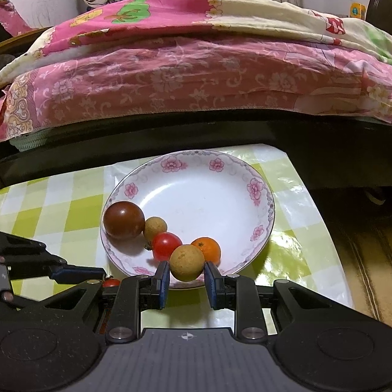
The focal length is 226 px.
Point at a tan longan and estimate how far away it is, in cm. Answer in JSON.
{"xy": [155, 227], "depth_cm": 22.5}
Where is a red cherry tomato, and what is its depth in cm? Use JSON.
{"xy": [166, 244], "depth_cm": 20.4}
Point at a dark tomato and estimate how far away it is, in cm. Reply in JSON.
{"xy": [123, 219], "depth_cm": 20.9}
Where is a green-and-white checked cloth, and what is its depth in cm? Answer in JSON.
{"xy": [64, 210], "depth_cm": 29.4}
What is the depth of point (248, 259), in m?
0.180
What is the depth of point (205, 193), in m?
0.271
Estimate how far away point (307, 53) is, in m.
0.236
